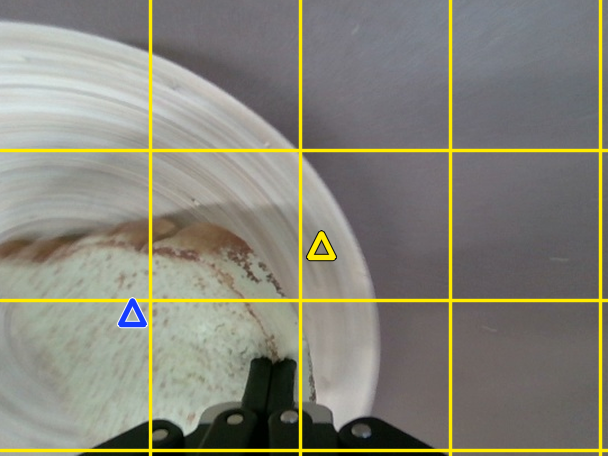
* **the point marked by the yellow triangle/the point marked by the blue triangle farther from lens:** the point marked by the yellow triangle
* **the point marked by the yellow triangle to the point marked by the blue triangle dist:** 9 centimetres
